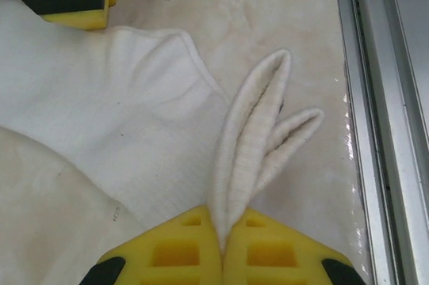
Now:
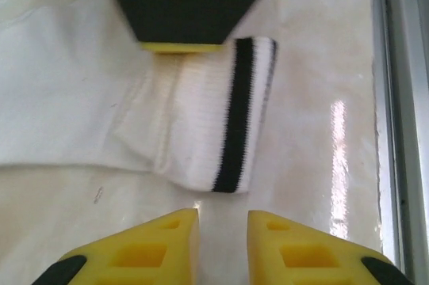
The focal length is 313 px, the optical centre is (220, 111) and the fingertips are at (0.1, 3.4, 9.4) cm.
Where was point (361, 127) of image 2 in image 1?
[339, 125]
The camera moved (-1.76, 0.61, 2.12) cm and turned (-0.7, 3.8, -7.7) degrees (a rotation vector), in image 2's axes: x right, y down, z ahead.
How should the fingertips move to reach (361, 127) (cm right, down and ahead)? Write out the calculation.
Match in image 1: (339, 125)
Lens distortion: small
Corrected for the turn = (339, 125) rotated by (0.7, -3.8, 7.7) degrees = (313, 135)
Parallax in x = 313 − 361 = -48 px
Pixels from centre = 313 − 220 = 93 px
Depth = (focal length × move right − pixels from centre × move ahead) / parallax = (313 × (-1.76) − 93 × 2.12) / (-48) = (-550.88 − 197.16) / (-48) = -748.04 / (-48) = 15.6 cm
Right of the camera = (x − centre x) × depth / focal length = (361 − 220) × 15.6 / 313 = 7.0 cm
Down from the camera = (y − centre y) × depth / focal length = (127 − 111) × 15.6 / 313 = 0.8 cm
From the fingertips = (right, down, depth) − fingertips = (7.0, 0.8, 15.6) − (0.1, 3.4, 9.4) = (6.9, -2.6, 6.2) cm
Between the fingers? no
